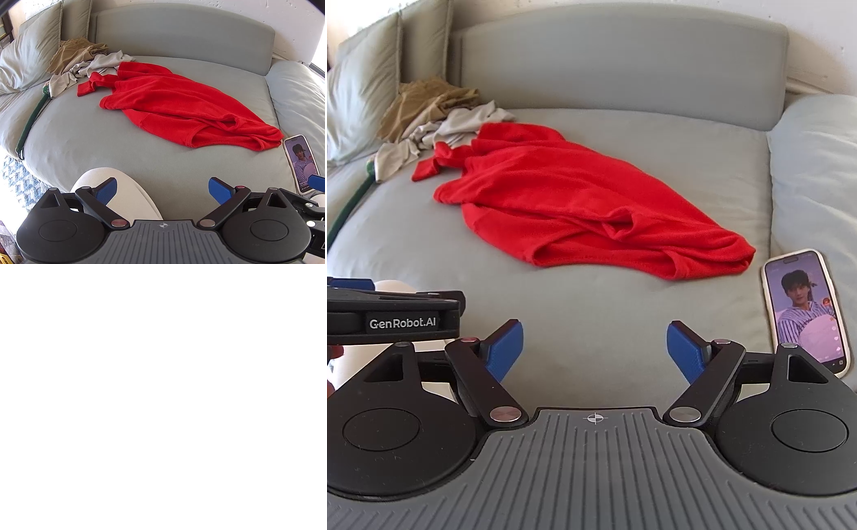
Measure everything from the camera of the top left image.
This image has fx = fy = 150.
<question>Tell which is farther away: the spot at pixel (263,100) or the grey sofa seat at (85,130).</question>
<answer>the spot at pixel (263,100)</answer>
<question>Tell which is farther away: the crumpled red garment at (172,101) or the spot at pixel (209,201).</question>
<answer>the crumpled red garment at (172,101)</answer>
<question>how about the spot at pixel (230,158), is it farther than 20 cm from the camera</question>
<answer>yes</answer>
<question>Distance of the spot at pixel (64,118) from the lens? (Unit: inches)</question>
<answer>around 14.5 in</answer>
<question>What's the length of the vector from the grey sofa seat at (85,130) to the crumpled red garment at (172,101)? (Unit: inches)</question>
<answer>around 9.3 in</answer>
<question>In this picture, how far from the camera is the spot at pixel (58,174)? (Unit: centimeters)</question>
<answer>around 27.2 cm</answer>
